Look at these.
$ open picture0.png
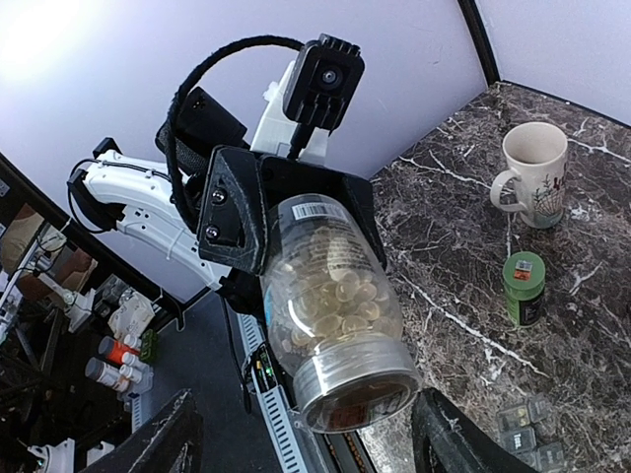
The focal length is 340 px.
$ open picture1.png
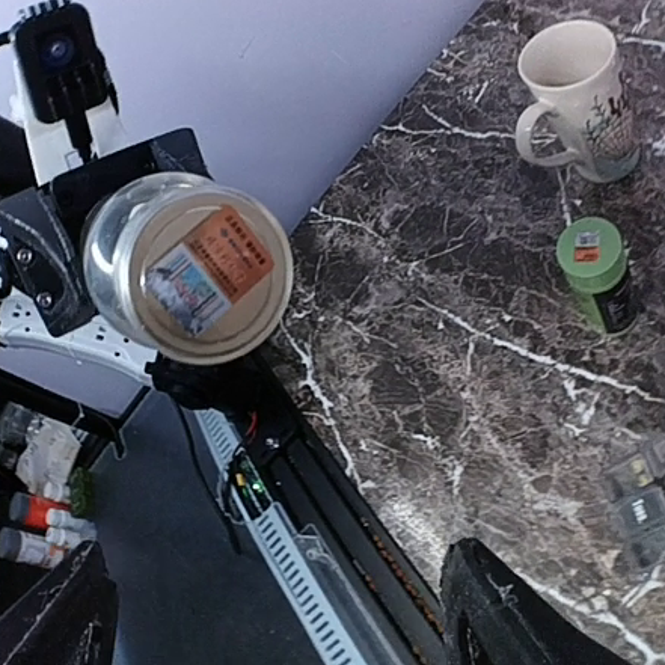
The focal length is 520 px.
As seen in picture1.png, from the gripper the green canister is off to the right.
